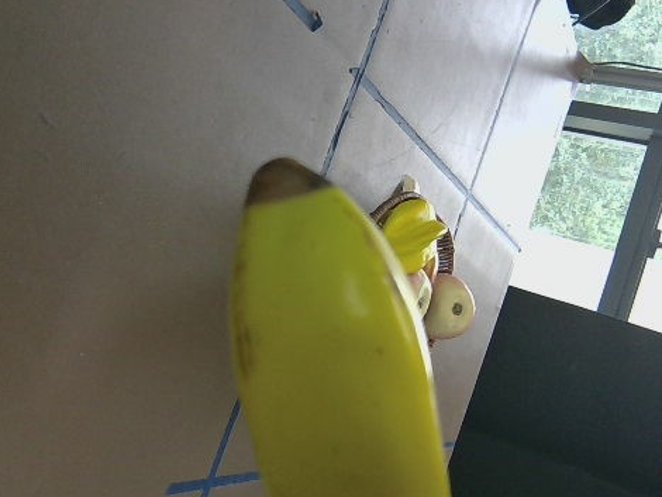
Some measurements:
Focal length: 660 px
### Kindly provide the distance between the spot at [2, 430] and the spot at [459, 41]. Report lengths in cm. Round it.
64

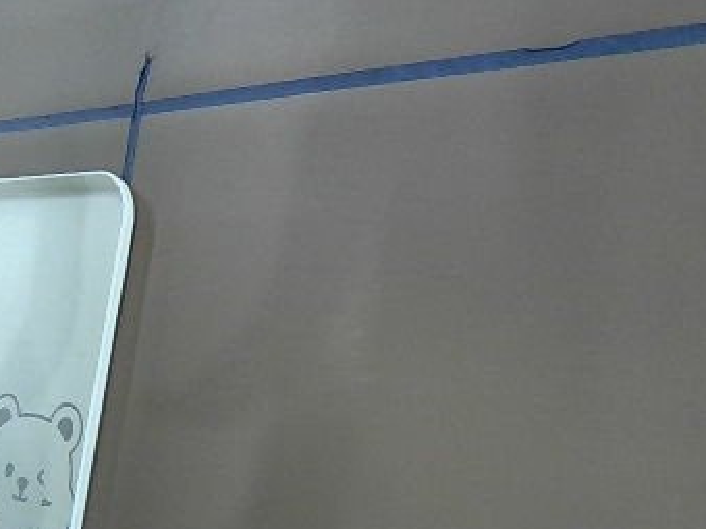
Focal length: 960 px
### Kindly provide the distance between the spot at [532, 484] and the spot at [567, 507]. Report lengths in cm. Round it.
2

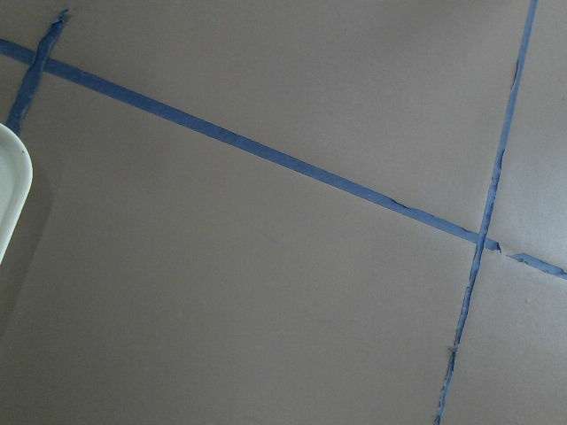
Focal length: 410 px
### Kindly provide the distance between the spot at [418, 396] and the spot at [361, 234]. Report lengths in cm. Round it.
16

